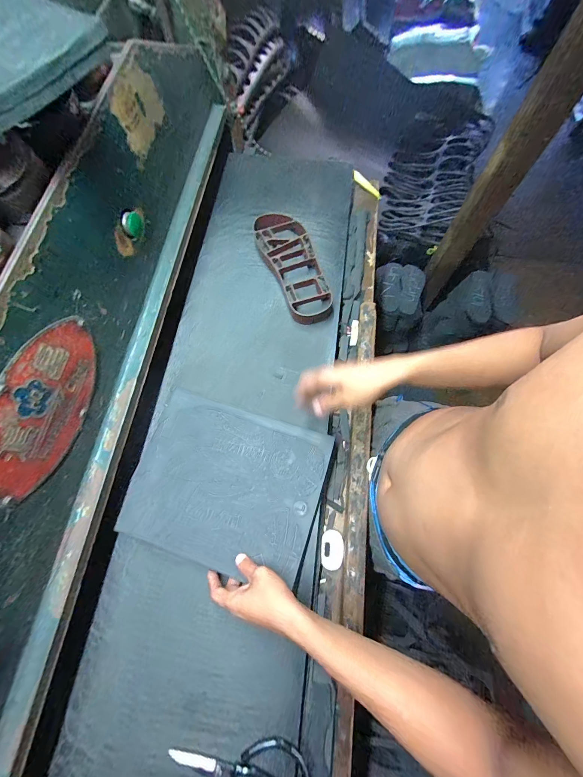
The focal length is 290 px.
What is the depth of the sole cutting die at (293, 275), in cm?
65.3
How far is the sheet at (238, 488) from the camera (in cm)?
51.0
